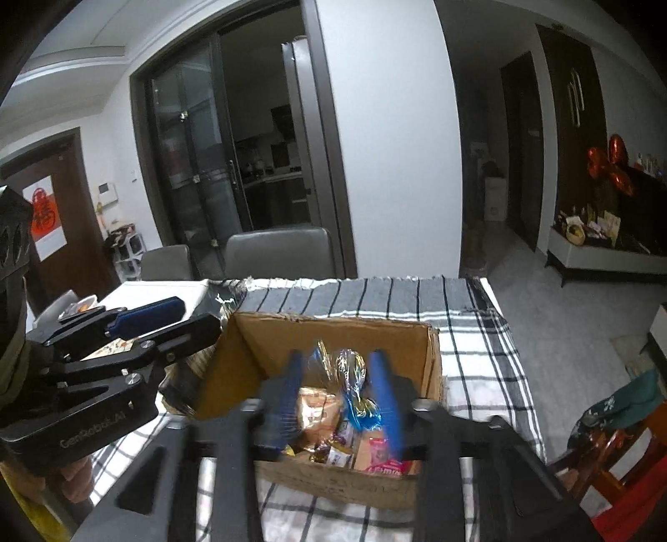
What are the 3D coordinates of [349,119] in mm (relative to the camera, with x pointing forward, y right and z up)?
(1054, 56, 810)

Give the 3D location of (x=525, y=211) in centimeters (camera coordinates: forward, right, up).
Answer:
(219.8, 208.8, 83.8)

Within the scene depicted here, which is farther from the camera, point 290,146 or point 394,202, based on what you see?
point 290,146

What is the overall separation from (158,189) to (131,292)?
49.43 inches

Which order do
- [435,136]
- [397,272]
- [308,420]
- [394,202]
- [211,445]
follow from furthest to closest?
[397,272] → [394,202] → [435,136] → [308,420] → [211,445]

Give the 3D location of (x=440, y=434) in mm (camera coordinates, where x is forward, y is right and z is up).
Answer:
(63, 31, -44)

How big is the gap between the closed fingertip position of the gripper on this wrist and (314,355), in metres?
0.163

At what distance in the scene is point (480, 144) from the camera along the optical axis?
263.5cm

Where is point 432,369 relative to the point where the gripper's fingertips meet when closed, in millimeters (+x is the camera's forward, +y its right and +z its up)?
(75, 81, -35)

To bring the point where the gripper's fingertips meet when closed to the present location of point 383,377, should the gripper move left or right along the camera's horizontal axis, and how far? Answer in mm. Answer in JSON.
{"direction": "right", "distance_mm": 17}

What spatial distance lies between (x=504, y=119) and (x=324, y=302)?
11.138 feet

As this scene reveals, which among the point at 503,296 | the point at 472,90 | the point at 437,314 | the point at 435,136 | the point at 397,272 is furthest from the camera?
the point at 472,90

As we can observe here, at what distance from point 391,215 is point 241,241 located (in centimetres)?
81.3

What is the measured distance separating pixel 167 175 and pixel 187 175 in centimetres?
22.9

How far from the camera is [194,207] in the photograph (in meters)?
1.636

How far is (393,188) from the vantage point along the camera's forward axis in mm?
1199

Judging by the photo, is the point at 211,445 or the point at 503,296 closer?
the point at 211,445

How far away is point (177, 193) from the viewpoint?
1598 millimetres

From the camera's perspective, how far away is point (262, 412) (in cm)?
7.4

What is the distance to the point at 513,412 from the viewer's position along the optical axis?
0.255 m

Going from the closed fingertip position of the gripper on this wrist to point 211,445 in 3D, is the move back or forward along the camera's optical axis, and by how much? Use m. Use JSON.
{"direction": "back", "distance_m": 0.068}

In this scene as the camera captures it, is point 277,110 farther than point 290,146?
No

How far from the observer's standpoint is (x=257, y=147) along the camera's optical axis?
11.010 feet

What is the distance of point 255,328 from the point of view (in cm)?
29.1

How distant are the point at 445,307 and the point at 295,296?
0.337 metres

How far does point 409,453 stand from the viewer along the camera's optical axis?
0.211ft

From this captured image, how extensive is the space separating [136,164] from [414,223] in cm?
208.8
